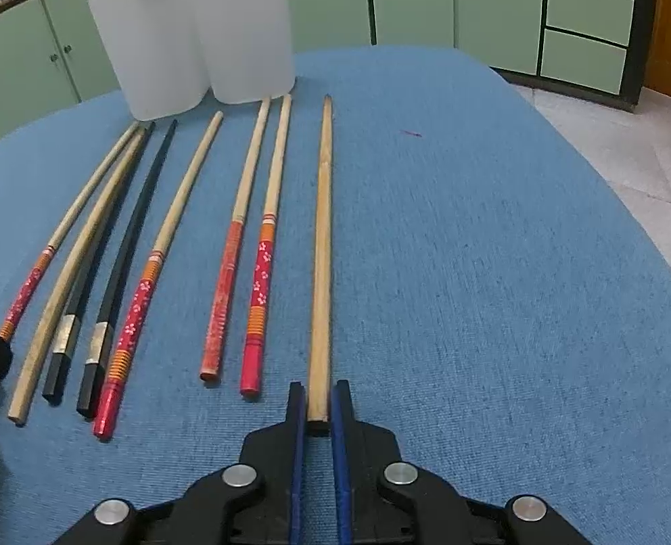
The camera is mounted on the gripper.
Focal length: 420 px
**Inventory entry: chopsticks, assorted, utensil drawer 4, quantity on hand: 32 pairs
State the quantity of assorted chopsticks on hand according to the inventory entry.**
There are 32 pairs of assorted chopsticks on hand.

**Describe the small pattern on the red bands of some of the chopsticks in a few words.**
Small white flowers

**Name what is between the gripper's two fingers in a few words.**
The end of a plain wooden chopstick

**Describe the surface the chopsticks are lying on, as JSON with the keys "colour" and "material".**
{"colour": "blue", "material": "fabric"}

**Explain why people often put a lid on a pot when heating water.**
A lid keeps heat and steam in, so the water heats up faster and uses less energy.

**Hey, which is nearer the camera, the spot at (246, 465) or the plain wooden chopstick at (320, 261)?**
The spot at (246, 465) is nearer the lens.

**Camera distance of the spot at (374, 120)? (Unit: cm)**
It's 25.6 cm away.

